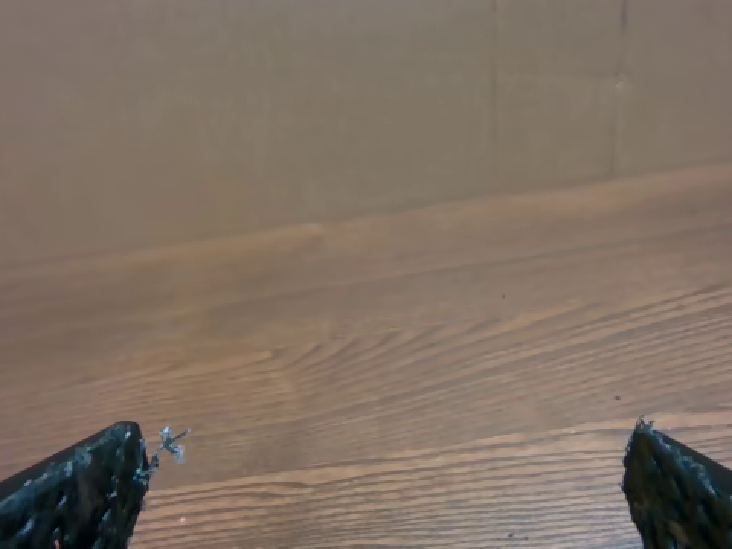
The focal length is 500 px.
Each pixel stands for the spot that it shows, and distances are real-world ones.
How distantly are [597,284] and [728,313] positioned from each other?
0.096 metres

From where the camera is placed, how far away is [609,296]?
0.395m

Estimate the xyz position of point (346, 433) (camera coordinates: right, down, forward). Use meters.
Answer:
(-0.012, 0.102, 0.318)

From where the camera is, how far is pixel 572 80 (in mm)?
556

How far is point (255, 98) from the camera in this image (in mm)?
561

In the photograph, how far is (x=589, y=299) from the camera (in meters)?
0.396

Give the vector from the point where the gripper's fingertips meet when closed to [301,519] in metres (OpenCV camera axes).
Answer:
(-0.039, 0.100, 0.176)

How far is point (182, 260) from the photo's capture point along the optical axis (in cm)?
58.8

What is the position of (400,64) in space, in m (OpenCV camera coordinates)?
(0.039, -0.232, 0.547)

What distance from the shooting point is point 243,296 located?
493 millimetres

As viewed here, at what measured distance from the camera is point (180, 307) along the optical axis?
49.2cm

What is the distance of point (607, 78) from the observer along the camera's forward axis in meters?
0.556

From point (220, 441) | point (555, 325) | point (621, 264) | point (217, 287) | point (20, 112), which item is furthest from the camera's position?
point (20, 112)

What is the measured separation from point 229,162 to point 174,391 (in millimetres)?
305

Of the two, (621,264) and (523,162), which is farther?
(523,162)

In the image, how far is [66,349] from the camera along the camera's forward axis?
460 millimetres

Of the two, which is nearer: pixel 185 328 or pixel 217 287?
pixel 185 328

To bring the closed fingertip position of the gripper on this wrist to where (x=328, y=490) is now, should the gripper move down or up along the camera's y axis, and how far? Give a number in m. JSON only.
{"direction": "down", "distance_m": 0.090}

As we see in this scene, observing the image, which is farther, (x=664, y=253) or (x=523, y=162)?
(x=523, y=162)

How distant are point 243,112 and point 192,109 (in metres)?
0.055

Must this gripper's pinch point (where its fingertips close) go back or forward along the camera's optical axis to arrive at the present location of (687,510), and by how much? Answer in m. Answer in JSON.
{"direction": "back", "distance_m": 0.021}

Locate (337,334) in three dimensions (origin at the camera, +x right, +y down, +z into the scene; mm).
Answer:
(-23, 50, 411)

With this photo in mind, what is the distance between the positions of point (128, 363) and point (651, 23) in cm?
63.5

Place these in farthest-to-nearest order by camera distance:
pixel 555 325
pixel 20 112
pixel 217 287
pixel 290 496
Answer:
pixel 20 112 > pixel 217 287 > pixel 555 325 > pixel 290 496

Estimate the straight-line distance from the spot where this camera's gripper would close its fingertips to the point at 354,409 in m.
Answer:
0.248

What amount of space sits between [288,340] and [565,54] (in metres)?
0.437

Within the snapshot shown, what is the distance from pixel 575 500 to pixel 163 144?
54.7 cm
